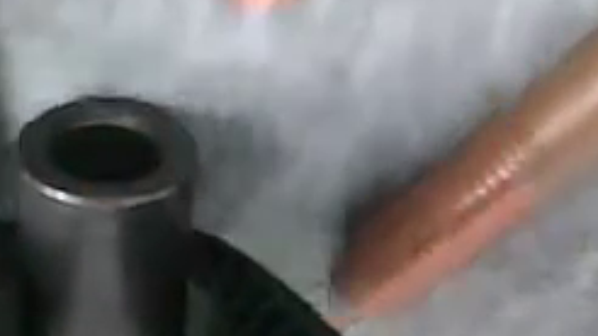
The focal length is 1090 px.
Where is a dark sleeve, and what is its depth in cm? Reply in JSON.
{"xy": [105, 205], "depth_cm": 10.0}
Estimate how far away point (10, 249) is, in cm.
11.5
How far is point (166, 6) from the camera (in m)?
0.108
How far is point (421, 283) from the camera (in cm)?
11.3
